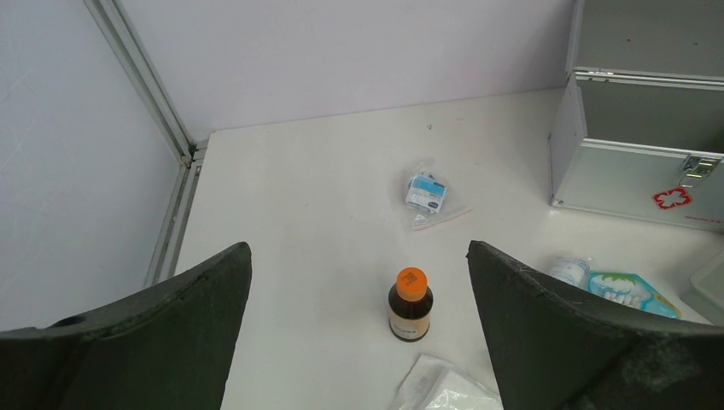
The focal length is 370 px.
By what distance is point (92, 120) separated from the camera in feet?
1.49

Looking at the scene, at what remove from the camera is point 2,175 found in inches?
12.89

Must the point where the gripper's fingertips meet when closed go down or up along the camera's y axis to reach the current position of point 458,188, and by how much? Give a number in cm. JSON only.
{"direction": "up", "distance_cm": 4.6}

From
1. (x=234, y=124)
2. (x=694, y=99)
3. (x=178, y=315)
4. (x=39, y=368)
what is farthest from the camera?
(x=234, y=124)

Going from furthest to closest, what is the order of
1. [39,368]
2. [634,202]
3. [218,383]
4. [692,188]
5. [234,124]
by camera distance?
[234,124] > [634,202] > [692,188] > [218,383] > [39,368]

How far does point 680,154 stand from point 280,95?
56.4cm

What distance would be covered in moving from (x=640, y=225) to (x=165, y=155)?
0.72 meters

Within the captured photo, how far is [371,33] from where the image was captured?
0.58 m

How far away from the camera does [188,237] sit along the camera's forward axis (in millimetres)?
515

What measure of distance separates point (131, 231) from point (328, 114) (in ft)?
1.22

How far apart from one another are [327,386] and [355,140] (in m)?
0.39

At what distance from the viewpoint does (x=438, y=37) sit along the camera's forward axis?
59.6cm

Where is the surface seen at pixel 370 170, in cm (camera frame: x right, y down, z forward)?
(0.8, -5.9, 58.1)

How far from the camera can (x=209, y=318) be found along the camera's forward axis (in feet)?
0.35

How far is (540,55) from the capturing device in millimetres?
645

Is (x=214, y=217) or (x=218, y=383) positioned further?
(x=214, y=217)

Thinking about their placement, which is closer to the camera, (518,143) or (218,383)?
(218,383)

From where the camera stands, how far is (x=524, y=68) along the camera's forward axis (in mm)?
660

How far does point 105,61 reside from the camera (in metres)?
0.49

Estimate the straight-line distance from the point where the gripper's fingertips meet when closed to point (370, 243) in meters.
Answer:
0.34

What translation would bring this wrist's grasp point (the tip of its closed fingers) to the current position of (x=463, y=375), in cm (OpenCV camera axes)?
(9.9, 14.9, 21.5)

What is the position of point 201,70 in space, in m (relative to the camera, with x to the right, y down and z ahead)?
(-0.262, -0.221, 0.587)

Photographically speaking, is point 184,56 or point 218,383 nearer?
point 218,383

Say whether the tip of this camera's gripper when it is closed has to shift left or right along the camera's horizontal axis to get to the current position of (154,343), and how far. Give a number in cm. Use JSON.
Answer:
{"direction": "left", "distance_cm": 4.4}

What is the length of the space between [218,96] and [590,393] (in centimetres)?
66.7

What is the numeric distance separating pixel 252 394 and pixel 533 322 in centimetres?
36.0

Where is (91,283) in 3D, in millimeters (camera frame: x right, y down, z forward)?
(-313, 86, 417)
